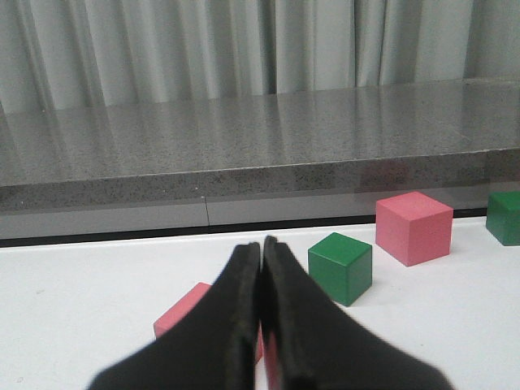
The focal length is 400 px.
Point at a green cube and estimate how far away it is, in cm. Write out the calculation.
Pixel: (340, 266)
Endpoints: (322, 240), (367, 289)
Span in pixels = sqrt((367 - 322)^2 + (289 - 240)^2) = 67 px
Real span ≈ 6.9 cm
Depth = focal length * real span / span in pixels = 400 * 6.9 / 67 = 41.2 cm
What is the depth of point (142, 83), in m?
1.156
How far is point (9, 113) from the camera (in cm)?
113.7
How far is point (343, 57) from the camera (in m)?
1.100
